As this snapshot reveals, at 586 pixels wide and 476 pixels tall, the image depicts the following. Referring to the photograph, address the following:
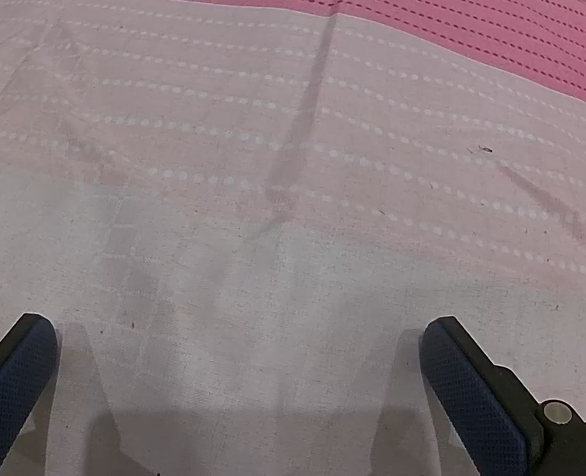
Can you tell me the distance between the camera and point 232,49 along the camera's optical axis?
178mm

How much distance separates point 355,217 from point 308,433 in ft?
0.222

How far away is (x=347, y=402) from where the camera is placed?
4.23 inches

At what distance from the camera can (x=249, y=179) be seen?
0.460ft

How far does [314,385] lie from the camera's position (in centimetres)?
10.9

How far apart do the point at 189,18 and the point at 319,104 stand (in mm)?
88

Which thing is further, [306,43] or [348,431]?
[306,43]

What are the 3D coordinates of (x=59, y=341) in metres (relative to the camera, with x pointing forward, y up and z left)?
(0.106, -0.031, 0.064)

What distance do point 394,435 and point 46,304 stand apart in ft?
0.342

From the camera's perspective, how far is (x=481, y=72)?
0.628 feet

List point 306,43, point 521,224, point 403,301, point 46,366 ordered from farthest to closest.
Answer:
point 306,43
point 521,224
point 403,301
point 46,366

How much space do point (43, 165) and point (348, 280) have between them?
0.113 metres

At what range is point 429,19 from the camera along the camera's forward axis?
211 millimetres

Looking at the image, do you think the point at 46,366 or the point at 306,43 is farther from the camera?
the point at 306,43

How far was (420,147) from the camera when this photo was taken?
157 mm

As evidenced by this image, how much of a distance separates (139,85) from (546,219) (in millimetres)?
172

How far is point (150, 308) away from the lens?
0.114 m

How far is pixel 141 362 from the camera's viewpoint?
0.106 meters

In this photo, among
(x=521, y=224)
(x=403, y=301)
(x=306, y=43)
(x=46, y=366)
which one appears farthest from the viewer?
(x=306, y=43)

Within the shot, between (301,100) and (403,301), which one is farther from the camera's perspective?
(301,100)

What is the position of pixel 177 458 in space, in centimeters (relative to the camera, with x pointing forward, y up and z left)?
(9.5, -5.5, 2.7)

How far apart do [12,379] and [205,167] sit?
91 mm

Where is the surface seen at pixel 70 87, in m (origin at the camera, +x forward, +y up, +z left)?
(0.157, 0.063, 0.094)
